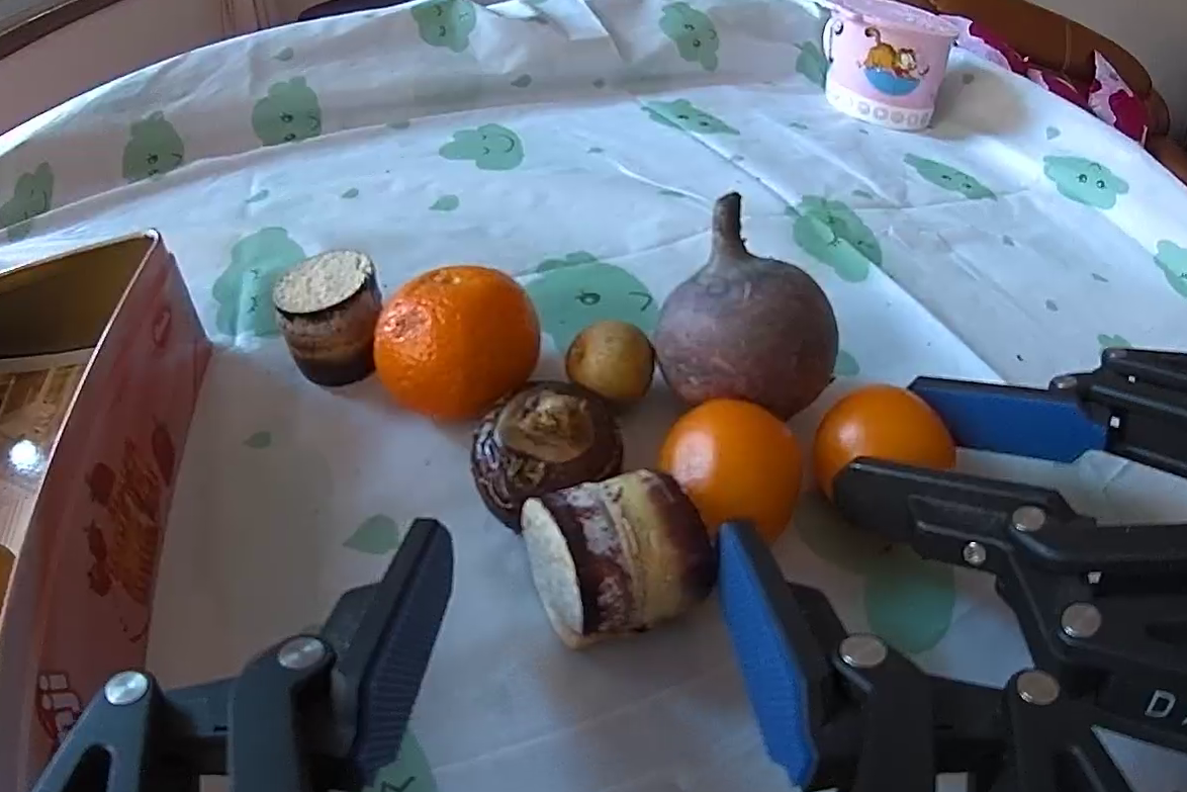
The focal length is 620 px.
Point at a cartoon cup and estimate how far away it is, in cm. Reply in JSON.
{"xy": [882, 47], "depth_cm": 34.2}
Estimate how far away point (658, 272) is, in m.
0.227
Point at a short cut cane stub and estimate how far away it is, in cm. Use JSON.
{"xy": [624, 553], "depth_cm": 11.0}
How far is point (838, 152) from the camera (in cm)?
33.1
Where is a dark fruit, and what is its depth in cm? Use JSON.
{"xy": [747, 330], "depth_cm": 14.4}
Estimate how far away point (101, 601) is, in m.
0.101
